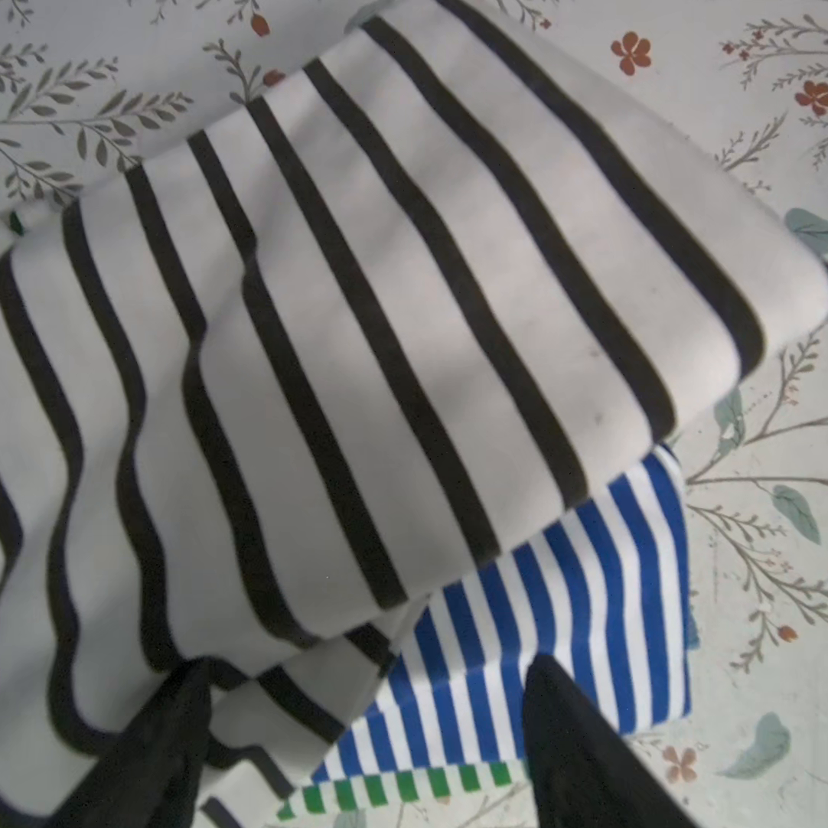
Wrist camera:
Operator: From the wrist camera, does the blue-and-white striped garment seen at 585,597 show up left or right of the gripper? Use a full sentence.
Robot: In the photo, the blue-and-white striped garment seen at 585,597 is found to the right of the gripper.
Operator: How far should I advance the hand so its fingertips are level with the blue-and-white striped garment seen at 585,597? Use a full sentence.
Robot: For the fingertips to be even with the blue-and-white striped garment seen at 585,597, the arm must advance 1.0 in.
